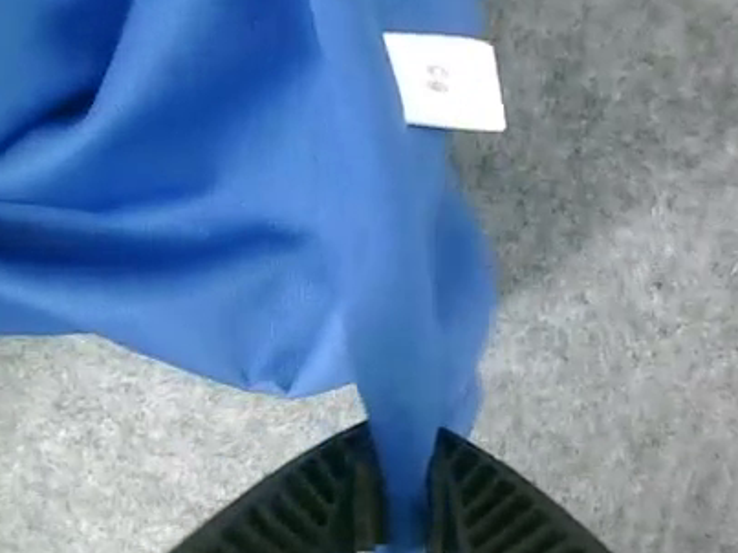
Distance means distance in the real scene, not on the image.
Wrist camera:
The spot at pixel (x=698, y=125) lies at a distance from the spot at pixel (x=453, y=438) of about 11.4 cm.
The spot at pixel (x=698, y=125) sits 19.7 cm from the camera.
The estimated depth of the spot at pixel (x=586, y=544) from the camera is 9.9 cm.
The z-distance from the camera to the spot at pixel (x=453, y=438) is 13.1 cm.
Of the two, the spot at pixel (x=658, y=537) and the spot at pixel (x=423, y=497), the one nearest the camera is the spot at pixel (x=423, y=497).
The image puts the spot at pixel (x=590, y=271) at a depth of 21.0 cm.
